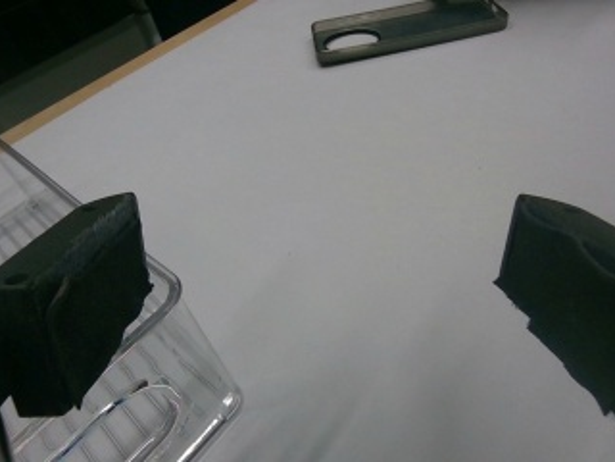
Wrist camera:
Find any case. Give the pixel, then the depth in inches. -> (408,29), 15.0 inches
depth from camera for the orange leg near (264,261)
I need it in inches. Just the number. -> not in this picture
